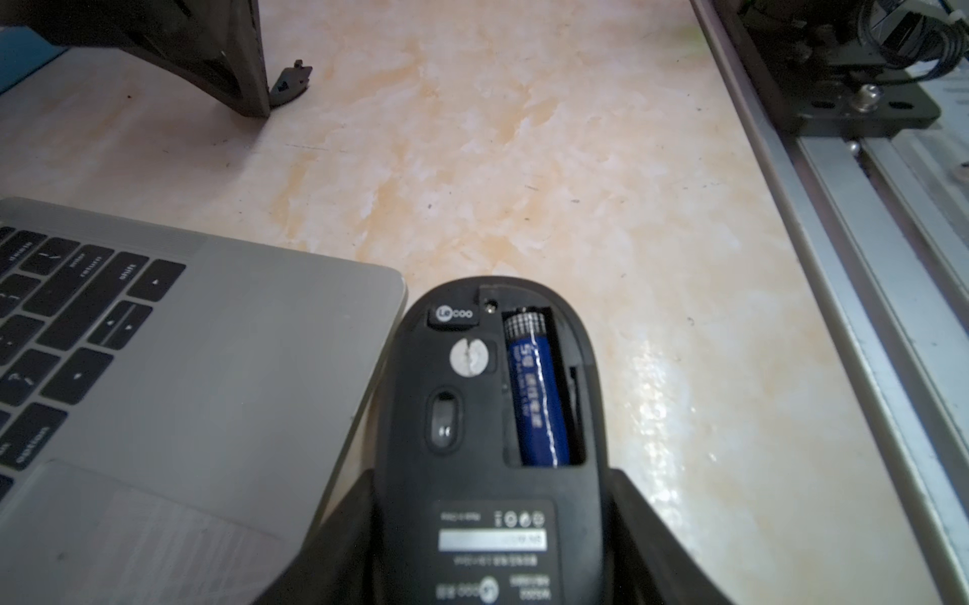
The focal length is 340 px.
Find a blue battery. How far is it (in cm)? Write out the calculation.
Position in the image: (543, 435)
Endpoints: (512, 392), (556, 386)
Apparent size = √((556 − 512)² + (392 − 386)²) = 44 px
True size ≈ 1.1 cm
Distance = focal length × true size / apparent size = 340 × 1.1 / 44 = 8.5 cm
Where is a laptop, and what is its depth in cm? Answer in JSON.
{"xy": [193, 351], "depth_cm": 12.0}
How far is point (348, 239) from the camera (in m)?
0.15
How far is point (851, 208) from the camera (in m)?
0.15
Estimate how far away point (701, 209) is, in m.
0.15
